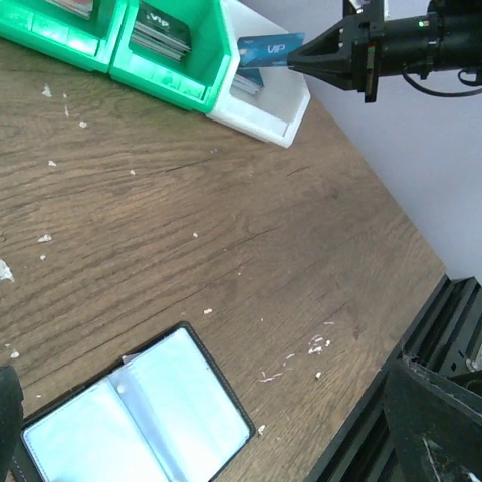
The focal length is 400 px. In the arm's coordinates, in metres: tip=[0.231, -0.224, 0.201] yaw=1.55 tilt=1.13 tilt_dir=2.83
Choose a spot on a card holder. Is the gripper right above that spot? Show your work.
Card holder: at (162, 417)
Spot straight below the gripper: (42, 463)
Error right in the picture ≈ 0.073 m
Error up in the picture ≈ 0.032 m
Picture right, in the arm's axes = (cos(yaw), sin(yaw)) = (cos(1.55), sin(1.55)) = (0.021, 1.000)
Picture up, in the arm's axes = (-sin(yaw), cos(yaw)) = (-1.000, 0.021)
Move = error right × picture right + error up × picture up = 0.073 × (0.021, 1.000) + 0.032 × (-1.000, 0.021) = (-0.030, 0.074) m
Goal = tip + move = (0.231, -0.224) + (-0.030, 0.074) = (0.201, -0.150) m
Length of the move = √((-0.030)² + 0.074²) = 0.080 m
Lined up (within 0.02 m)? 0.080 ≥ 0.02, so no
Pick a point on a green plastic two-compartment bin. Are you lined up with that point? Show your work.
Green plastic two-compartment bin: at (83, 42)
Spot straight below the gripper: (42, 463)
Error right in the picture ≈ -0.046 m, ignoring height (the point only appears right of the landing spot because of the viewpoint)
Error up in the picture ≈ 0.346 m
Picture right, in the arm's axes = (cos(yaw), sin(yaw)) = (cos(1.55), sin(1.55)) = (0.021, 1.000)
Picture up, in the arm's axes = (-sin(yaw), cos(yaw)) = (-1.000, 0.021)
Move = error right × picture right + error up × picture up = -0.046 × (0.021, 1.000) + 0.346 × (-1.000, 0.021) = (-0.347, -0.039) m
Goal = tip + move = (0.231, -0.224) + (-0.347, -0.039) = (-0.116, -0.263) m
Length of the move = √((-0.347)² + (-0.039)²) = 0.349 m
Lined up (within 0.02 m)? 0.349 ≥ 0.02, so no
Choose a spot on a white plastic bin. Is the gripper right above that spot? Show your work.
White plastic bin: at (269, 115)
Spot straight below the gripper: (42, 463)
Error right in the picture ≈ 0.178 m
Error up in the picture ≈ 0.379 m
Picture right, in the arm's axes = (cos(yaw), sin(yaw)) = (cos(1.55), sin(1.55)) = (0.021, 1.000)
Picture up, in the arm's axes = (-sin(yaw), cos(yaw)) = (-1.000, 0.021)
Move = error right × picture right + error up × picture up = 0.178 × (0.021, 1.000) + 0.379 × (-1.000, 0.021) = (-0.375, 0.186) m
Goal = tip + move = (0.231, -0.224) + (-0.375, 0.186) = (-0.144, -0.038) m
Length of the move = √((-0.375)² + 0.186²) = 0.419 m
Lined up (within 0.02 m)? 0.419 ≥ 0.02, so no
